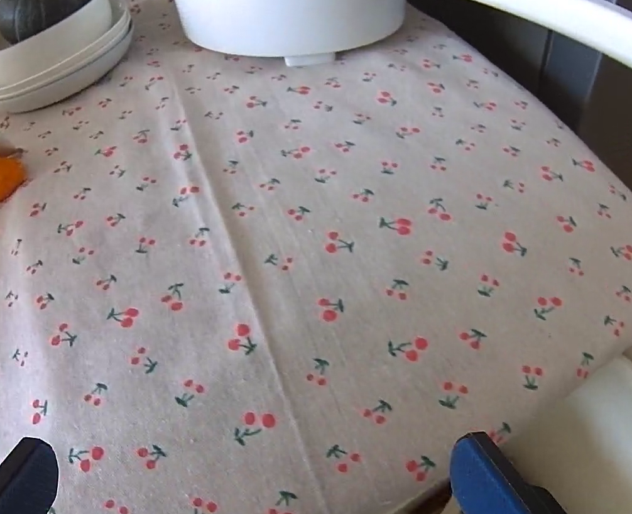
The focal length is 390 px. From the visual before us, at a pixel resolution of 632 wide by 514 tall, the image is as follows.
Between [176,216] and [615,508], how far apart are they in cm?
39.9

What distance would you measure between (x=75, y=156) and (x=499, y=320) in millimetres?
305

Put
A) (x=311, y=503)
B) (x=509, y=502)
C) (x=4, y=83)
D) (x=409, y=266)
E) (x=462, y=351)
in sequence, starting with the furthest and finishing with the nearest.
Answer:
1. (x=4, y=83)
2. (x=409, y=266)
3. (x=462, y=351)
4. (x=311, y=503)
5. (x=509, y=502)

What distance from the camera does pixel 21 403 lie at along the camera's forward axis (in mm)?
193

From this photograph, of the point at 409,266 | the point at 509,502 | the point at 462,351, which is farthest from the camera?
the point at 409,266

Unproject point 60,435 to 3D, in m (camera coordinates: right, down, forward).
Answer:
(-0.118, 0.082, 0.179)

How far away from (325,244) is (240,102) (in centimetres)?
15.5

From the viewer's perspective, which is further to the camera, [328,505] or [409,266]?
[409,266]

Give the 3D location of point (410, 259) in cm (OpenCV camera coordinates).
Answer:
(4.9, 0.1, 23.7)

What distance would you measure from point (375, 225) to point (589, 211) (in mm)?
142

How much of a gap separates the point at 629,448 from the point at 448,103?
28.4 centimetres

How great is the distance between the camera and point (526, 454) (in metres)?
0.369

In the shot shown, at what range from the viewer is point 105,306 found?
0.224 meters

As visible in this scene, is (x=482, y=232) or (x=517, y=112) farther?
(x=517, y=112)

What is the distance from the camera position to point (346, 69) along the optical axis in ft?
1.178

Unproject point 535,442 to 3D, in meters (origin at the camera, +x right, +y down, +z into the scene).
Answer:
(0.198, 0.156, 0.351)

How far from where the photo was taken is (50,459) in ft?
0.296

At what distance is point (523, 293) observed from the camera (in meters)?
0.221

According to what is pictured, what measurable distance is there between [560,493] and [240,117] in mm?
423

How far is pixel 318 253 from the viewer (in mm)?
241

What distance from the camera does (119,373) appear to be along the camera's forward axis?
0.654 ft

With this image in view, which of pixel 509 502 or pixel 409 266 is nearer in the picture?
pixel 509 502

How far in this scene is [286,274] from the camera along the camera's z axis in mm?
233
